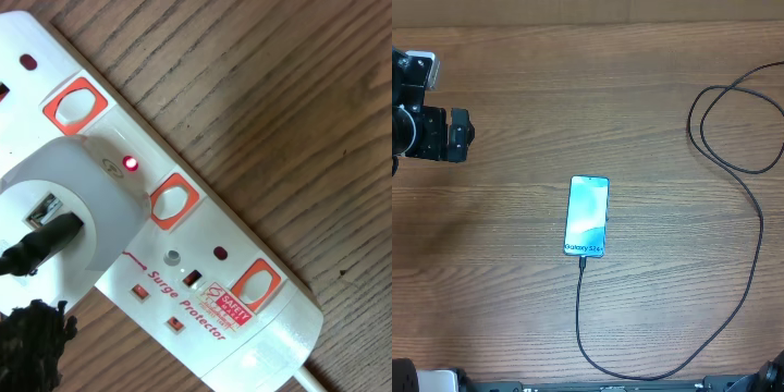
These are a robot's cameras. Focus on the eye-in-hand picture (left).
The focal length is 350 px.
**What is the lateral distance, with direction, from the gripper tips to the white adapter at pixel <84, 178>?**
left 5.0 cm

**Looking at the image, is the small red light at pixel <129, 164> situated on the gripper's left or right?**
left

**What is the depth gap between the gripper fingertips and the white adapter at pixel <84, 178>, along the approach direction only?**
3.5 cm

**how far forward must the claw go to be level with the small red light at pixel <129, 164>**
6.7 cm

